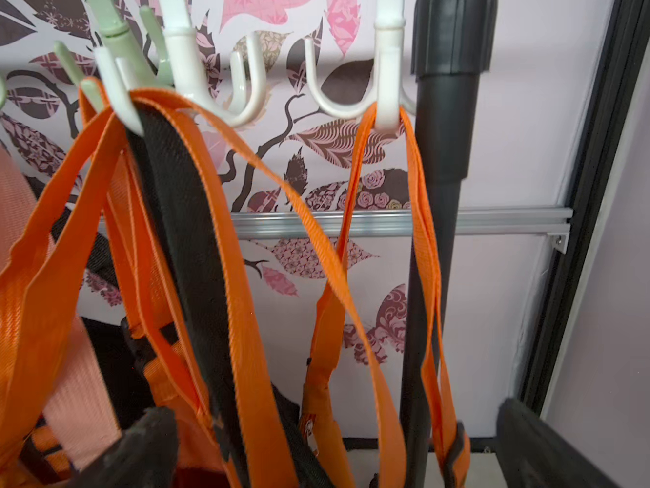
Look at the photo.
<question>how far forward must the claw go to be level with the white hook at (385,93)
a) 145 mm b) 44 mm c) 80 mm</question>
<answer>c)</answer>
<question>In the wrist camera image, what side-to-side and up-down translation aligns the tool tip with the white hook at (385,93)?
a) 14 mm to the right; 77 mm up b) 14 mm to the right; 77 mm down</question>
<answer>a)</answer>
